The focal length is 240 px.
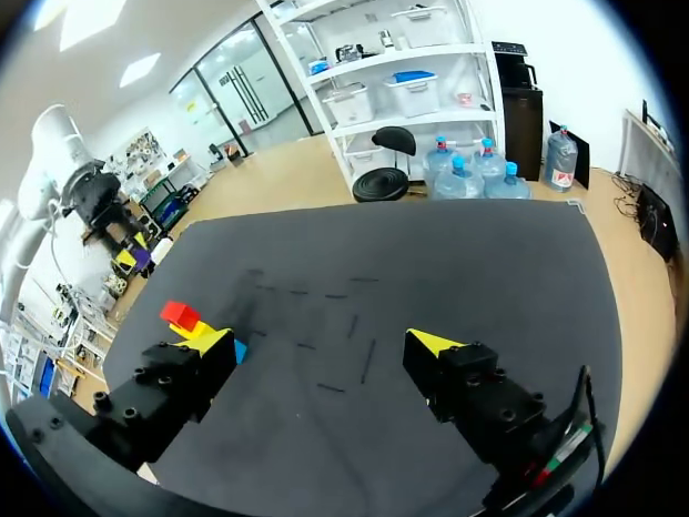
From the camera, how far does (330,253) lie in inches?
15.89

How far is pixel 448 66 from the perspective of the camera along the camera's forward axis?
108.0 cm

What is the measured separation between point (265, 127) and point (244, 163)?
2.510ft

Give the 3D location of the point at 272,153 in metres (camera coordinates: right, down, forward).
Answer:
(-1.141, -1.690, 3.380)

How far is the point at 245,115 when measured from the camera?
318.4cm

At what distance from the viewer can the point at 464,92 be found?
3.904ft

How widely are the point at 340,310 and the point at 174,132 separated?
4.788 metres

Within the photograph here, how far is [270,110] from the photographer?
3.064 meters

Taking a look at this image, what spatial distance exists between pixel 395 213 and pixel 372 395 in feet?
0.997

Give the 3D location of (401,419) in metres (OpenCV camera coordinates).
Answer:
(0.064, 0.174, 0.204)

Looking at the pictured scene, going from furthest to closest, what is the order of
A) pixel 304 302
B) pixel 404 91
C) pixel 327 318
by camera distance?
pixel 404 91
pixel 304 302
pixel 327 318

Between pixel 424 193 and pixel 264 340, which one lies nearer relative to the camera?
pixel 264 340

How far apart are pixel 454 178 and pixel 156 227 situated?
13.409ft

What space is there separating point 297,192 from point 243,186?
1.190 metres

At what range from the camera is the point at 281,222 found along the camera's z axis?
52.3cm

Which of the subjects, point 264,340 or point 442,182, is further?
point 442,182

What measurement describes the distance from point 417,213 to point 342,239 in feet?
0.468

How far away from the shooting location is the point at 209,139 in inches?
143.71

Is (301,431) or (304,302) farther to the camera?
(304,302)

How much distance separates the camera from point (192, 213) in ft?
10.129

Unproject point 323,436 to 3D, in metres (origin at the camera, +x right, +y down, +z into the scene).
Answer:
(-0.020, 0.206, 0.212)

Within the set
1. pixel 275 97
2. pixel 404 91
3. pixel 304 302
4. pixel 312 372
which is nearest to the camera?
pixel 312 372

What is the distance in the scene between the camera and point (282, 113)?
3.098 metres
